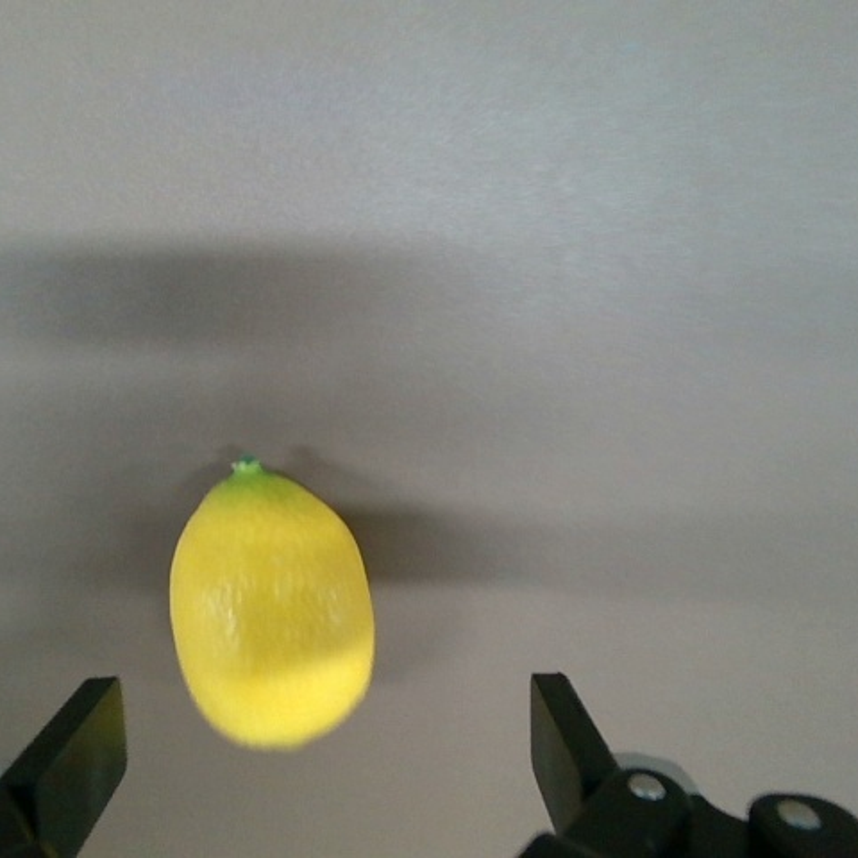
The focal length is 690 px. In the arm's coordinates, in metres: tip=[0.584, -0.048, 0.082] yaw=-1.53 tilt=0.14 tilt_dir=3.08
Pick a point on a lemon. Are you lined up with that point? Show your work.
Lemon: pixel (272, 615)
Where the gripper would land: (336, 610)
Gap right in the picture ≈ -0.017 m
Gap up in the picture ≈ 0.002 m
Picture right, in the arm's axes = (cos(yaw), sin(yaw)) = (cos(-1.53), sin(-1.53)) = (0.041, -0.999)
Picture up, in the arm's axes = (-sin(yaw), cos(yaw)) = (0.999, 0.041)
Move = gap right * picture right + gap up * picture up = -0.017 * (0.041, -0.999) + 0.002 * (0.999, 0.041) = (0.001, 0.017) m
Target = tip + move = (0.584, -0.048) + (0.001, 0.017) = (0.585, -0.031) m
Distance to move = sqrt(0.001^2 + 0.017^2) = 0.017 m
Lined up (within 0.02 m)? 0.017 < 0.02, so yes
